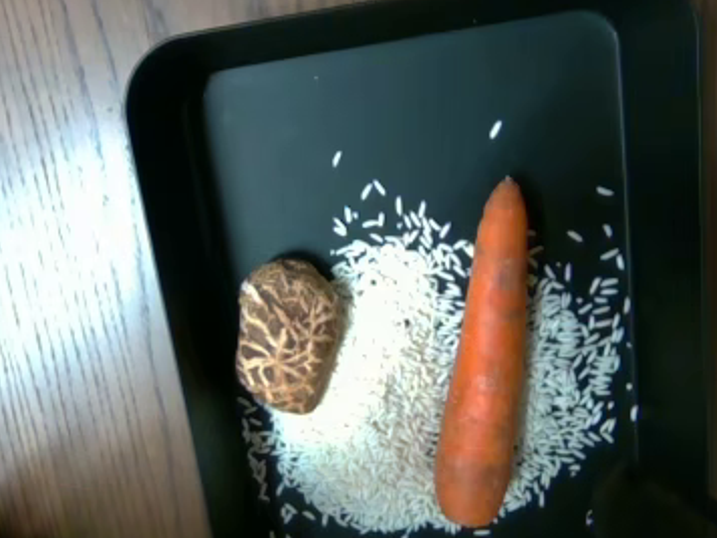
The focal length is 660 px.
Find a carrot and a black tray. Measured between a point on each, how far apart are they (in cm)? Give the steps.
Carrot: pixel (478, 424), depth ≈ 24.9 cm
Black tray: pixel (554, 51), depth ≈ 23.7 cm
Offset in the image plane ≈ 14.0 cm
Depth offset = 24.9 − 23.7 = 1.2 cm
Distance = √(offset in the image plane² + depth offset²) = √(14.0² + 1.2²) = 14.1 cm
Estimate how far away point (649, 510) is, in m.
0.08
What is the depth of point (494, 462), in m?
0.25
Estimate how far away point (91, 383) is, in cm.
30.2
